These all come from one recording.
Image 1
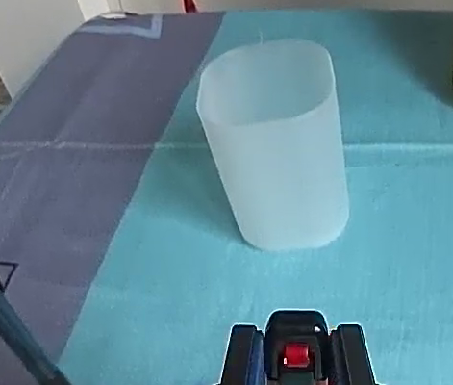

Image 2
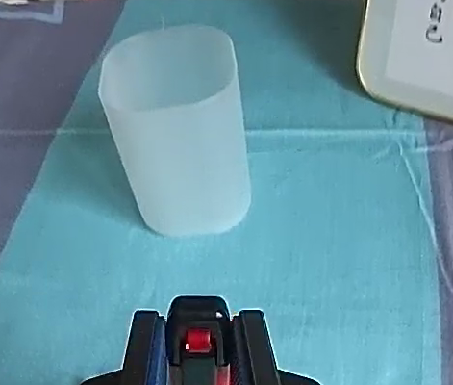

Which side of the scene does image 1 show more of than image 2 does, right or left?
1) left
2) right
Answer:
1
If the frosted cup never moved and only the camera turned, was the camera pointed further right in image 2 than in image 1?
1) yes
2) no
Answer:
1
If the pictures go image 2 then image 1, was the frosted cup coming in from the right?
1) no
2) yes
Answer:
1
